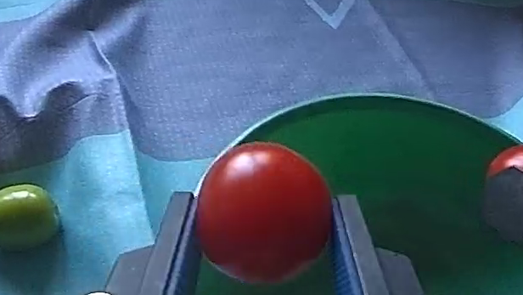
Query: Splitting the photo down the middle, which half would be wrong to throw away if the green fruit at (20,215) is needed, left or right?
Result: left
Query: Which fits the blank to make this false, closer to or farther from: 'the red tomato at (266,215) is ___ the camera than the green fruit at (20,215)'?
Result: farther from
Query: In photo terms, if a rope tied to the green fruit at (20,215) is pulled leftwards, does the green fruit at (20,215) move away from the centre or toward the centre?
Result: away from the centre
